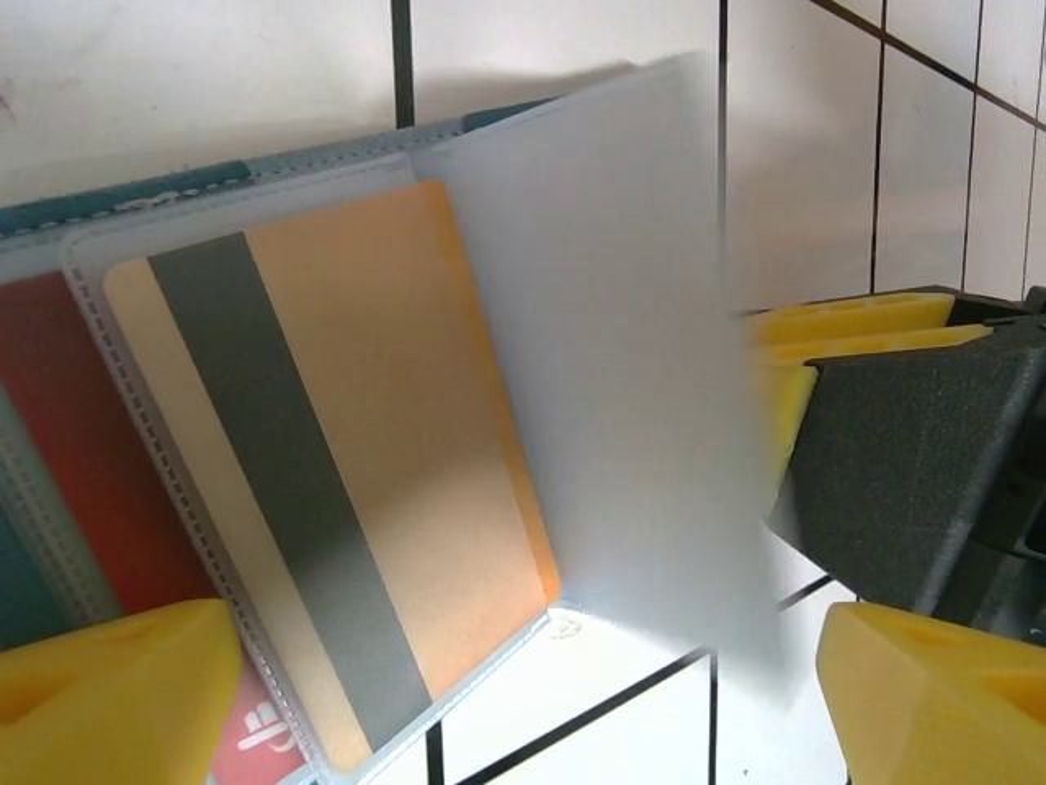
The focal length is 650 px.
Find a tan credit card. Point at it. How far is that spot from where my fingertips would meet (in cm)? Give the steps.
Where the fingertips would meet: pixel (529, 631), depth ≈ 9.4 cm
Tan credit card: pixel (329, 491), depth ≈ 10.3 cm
Ahead = object depth - fingertip depth = 10.3 - 9.4 = 0.9 cm
Right of the fingertips ≈ -3.2 cm
Down from the fingertips ≈ -1.9 cm
Distance = √(ahead² + right² + down²) = √(0.9² + (-3.2)² + (-1.9)²) = 3.8 cm
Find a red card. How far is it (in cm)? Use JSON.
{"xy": [66, 426], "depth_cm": 8.4}
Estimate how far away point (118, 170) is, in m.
0.09
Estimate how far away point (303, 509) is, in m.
0.10
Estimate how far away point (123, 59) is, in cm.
9.0
